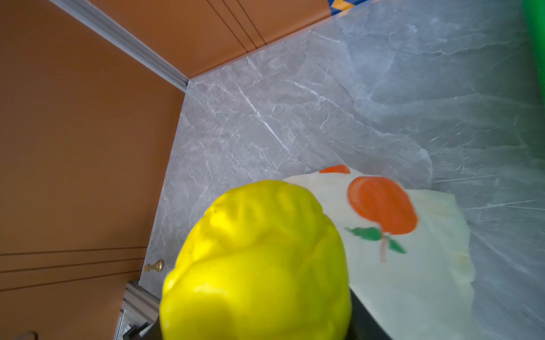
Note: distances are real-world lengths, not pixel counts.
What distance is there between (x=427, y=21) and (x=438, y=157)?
0.809 ft

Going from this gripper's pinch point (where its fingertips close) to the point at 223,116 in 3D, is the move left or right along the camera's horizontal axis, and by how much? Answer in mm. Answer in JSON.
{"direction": "left", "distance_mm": 134}

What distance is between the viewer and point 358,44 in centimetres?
41.1

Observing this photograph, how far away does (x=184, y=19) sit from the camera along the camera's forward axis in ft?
1.852

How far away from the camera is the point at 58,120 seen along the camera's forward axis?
51.1 centimetres

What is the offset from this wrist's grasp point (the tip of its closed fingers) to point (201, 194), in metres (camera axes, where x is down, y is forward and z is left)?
(0.032, 0.463, 0.190)

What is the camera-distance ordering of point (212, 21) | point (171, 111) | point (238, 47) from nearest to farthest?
point (212, 21), point (238, 47), point (171, 111)

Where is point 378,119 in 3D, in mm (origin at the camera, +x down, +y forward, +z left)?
(-78, 350, -206)

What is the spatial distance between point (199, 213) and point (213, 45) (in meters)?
0.512

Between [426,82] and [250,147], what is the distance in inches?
14.59

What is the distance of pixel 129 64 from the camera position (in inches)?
25.67

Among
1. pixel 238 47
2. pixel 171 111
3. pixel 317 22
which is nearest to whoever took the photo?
pixel 317 22

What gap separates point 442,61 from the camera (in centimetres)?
31.9

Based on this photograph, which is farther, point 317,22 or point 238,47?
point 238,47

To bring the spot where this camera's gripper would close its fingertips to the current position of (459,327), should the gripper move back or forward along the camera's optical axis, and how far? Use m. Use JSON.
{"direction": "forward", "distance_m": 0.143}

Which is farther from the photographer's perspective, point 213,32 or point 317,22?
point 213,32

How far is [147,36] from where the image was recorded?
0.641 m

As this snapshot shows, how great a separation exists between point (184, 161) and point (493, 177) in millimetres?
699

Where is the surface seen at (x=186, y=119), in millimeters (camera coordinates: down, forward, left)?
(-155, 707, 296)

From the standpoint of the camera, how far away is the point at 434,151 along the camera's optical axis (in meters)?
0.294

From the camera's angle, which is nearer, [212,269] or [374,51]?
[212,269]

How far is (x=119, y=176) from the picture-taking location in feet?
2.023

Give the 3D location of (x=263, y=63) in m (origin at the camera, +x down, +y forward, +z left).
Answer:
(-0.279, 0.560, 0.010)

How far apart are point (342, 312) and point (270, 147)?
41.1cm

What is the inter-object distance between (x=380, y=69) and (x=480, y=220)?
0.910ft

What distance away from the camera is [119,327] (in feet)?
1.957

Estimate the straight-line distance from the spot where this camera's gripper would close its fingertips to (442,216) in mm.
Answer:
304
